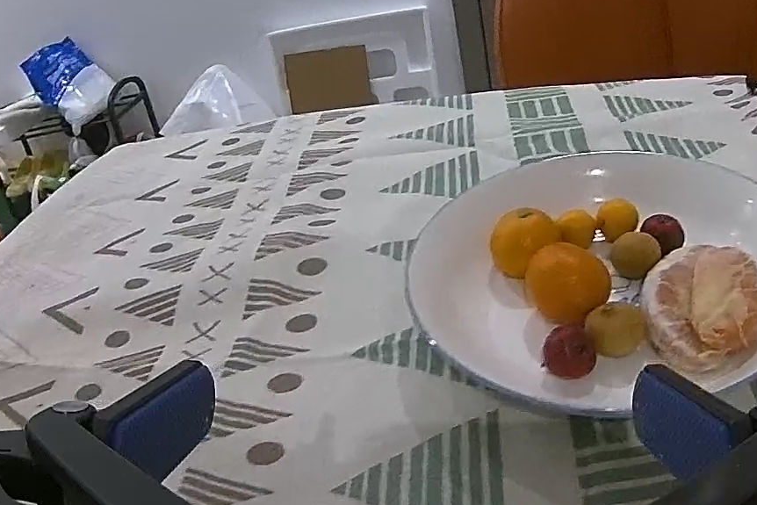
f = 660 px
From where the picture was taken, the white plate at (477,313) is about 13.0 in away.
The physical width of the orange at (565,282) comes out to 1.5 in.
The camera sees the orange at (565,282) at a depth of 11.9 in.
